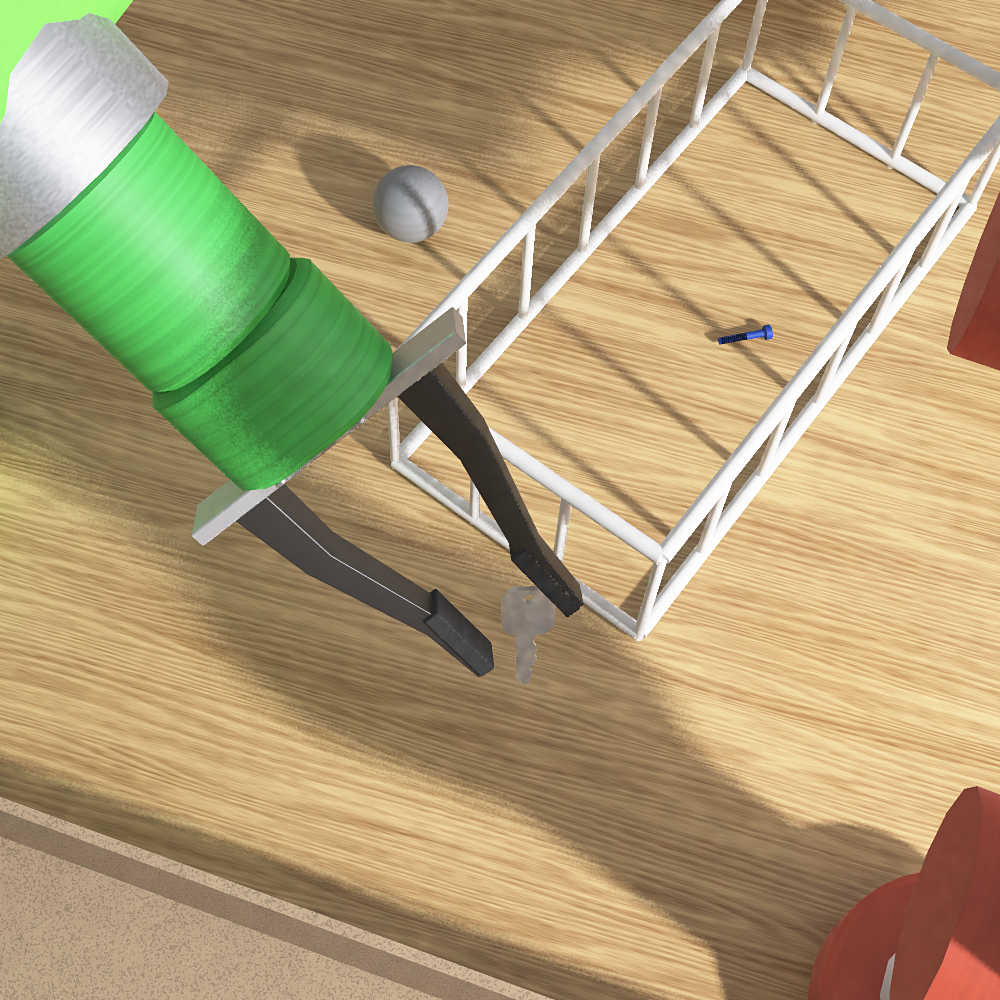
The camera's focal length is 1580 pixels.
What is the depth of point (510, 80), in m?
0.890
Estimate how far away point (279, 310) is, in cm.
48.8
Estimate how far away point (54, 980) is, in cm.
67.1
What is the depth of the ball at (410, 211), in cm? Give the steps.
Actual span: about 3.9 cm
Endpoints: (410, 165), (410, 242)
Apparent span = 242 - 165 = 77 px
Depth = focal length * actual span / apparent span = 1580 * 3.9 / 77 = 80.0 cm
